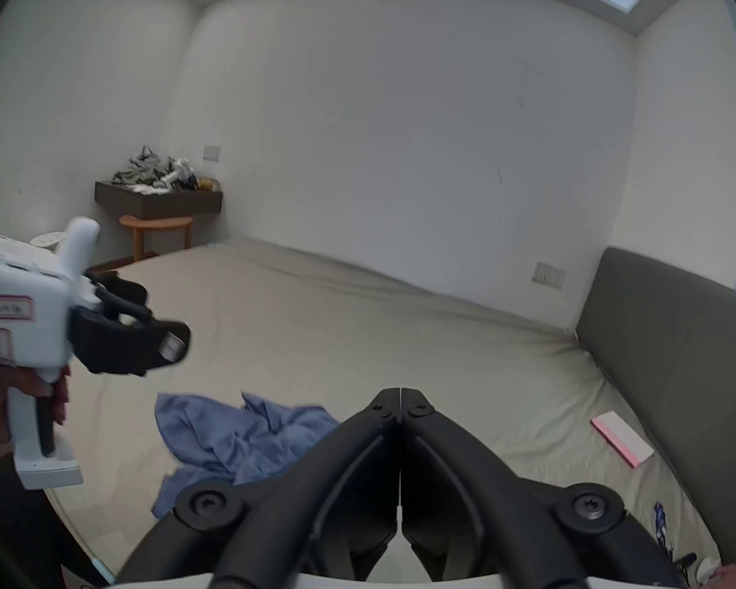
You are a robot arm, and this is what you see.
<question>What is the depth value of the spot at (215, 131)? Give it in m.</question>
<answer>About 1.516 meters</answer>
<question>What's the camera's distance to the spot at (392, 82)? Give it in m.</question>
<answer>About 1.135 meters</answer>
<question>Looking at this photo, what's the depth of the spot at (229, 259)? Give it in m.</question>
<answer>About 1.234 meters</answer>
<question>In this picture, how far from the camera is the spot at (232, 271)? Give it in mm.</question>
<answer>About 1113 millimeters</answer>
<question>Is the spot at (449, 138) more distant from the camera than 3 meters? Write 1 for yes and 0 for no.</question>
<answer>0</answer>
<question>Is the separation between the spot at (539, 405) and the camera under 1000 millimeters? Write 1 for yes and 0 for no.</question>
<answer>1</answer>
